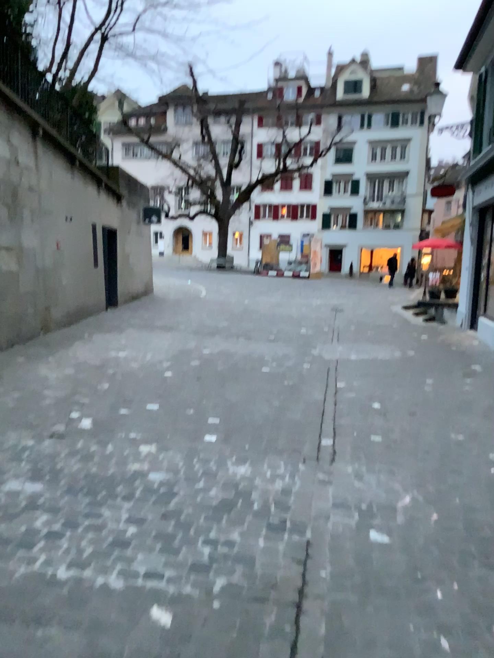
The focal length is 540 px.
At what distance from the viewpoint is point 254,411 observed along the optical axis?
15.4ft

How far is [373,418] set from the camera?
4605mm

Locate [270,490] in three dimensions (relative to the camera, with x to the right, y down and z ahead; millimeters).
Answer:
(139, 970, 3117)

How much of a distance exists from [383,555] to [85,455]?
1965 mm

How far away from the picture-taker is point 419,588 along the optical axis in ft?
7.19

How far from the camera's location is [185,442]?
12.6 ft

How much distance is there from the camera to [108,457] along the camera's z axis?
3.47 metres

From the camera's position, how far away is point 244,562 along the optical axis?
2.36 m

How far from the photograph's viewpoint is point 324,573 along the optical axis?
2314mm

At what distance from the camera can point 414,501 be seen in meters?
3.00

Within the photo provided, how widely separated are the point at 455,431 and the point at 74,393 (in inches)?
127

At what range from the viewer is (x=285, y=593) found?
216 centimetres

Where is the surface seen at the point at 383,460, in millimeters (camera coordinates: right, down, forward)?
(925, 932, 3664)

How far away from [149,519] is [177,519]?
0.14m

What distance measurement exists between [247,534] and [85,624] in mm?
898

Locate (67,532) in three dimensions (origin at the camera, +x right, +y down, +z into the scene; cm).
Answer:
(-84, 98, 254)
